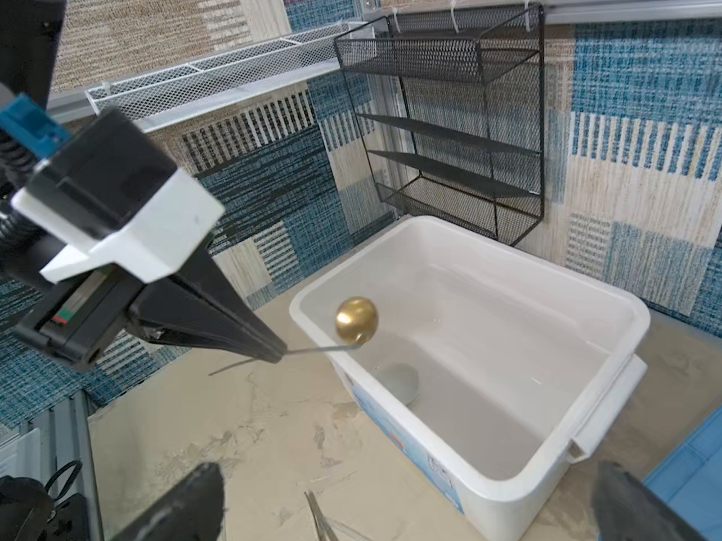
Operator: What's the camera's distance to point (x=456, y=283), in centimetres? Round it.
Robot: Depth: 54 centimetres.
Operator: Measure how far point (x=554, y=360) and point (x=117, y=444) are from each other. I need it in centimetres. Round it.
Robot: Just about 63 centimetres.
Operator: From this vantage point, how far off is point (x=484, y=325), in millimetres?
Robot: 524 millimetres from the camera.
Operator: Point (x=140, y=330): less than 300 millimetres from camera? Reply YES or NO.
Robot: YES
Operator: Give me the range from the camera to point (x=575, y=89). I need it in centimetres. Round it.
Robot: 50 centimetres, roughly.
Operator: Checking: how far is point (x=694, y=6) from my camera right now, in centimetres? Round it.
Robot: It's about 33 centimetres away.
